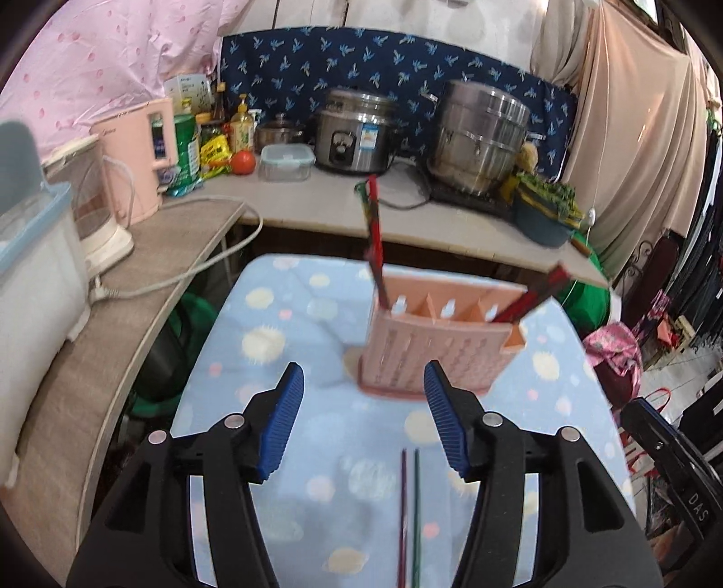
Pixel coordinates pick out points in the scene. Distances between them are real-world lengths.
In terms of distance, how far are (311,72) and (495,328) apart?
3.420ft

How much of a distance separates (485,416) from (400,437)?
0.825 ft

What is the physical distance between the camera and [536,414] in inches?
12.45

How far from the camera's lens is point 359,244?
598 millimetres

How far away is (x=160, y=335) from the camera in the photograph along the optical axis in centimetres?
43.2

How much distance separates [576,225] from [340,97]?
758 mm

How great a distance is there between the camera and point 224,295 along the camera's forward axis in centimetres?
64.5

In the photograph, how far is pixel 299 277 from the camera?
18.73 inches

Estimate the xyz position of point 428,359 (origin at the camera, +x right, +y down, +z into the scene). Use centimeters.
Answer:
(6.7, 6.8, 27.5)

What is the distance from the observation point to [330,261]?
521mm

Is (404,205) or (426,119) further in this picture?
(426,119)

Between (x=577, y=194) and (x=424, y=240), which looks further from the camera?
(x=577, y=194)

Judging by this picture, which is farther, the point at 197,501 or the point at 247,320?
the point at 247,320

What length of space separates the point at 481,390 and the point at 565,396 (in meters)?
0.174

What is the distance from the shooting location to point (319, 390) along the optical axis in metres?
0.325

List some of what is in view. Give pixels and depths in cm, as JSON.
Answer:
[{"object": "rack", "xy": [434, 348], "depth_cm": 26.0}]

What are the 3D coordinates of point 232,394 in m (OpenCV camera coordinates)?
(-0.159, 0.124, 0.297)

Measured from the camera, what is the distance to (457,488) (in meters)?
0.244
